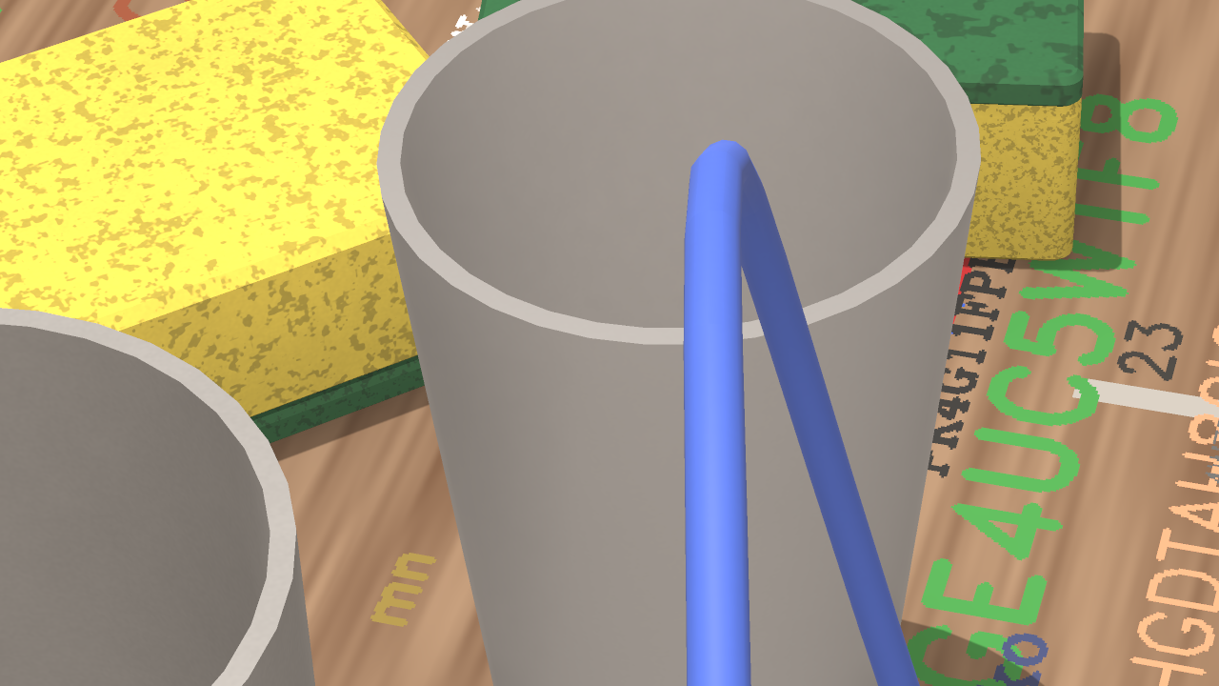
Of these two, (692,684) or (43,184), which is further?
(43,184)

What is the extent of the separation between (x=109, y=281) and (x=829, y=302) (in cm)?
16.3

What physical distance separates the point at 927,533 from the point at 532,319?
0.481ft

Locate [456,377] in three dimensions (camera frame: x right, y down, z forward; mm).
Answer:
(-19, 4, 474)

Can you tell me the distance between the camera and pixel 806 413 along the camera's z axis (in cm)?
35.3

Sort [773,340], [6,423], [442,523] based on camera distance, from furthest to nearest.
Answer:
[442,523]
[6,423]
[773,340]

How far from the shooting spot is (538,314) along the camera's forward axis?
45.4cm

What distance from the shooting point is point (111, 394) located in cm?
46.1

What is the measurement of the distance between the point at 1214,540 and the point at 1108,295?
0.196 ft

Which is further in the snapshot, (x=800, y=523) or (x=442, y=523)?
(x=442, y=523)

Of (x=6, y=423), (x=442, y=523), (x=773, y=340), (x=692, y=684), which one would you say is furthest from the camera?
(x=442, y=523)

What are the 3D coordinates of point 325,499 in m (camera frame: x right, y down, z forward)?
(-0.045, 0.025, 0.594)

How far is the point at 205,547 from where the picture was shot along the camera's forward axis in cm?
46.8

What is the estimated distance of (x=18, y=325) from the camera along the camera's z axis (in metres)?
0.46

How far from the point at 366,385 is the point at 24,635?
0.12 meters

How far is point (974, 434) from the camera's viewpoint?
0.60 meters

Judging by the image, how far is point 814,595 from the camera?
1.611 feet

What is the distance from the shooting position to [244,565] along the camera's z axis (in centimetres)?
45.9

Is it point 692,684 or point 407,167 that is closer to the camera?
point 692,684

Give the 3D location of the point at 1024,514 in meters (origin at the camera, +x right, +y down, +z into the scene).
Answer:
(0.065, 0.027, 0.586)

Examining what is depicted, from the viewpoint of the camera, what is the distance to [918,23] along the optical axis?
618mm

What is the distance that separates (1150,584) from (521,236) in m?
0.12

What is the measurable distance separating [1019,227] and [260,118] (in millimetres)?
127
